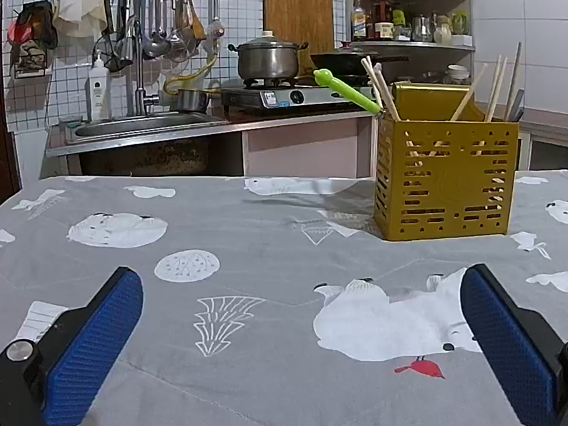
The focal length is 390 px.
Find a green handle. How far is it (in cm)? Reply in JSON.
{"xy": [321, 75], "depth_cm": 39.7}
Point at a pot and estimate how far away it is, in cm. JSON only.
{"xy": [262, 58], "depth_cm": 145.0}
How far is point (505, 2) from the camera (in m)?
1.788
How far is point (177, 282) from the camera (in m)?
0.317
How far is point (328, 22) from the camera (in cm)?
202.0
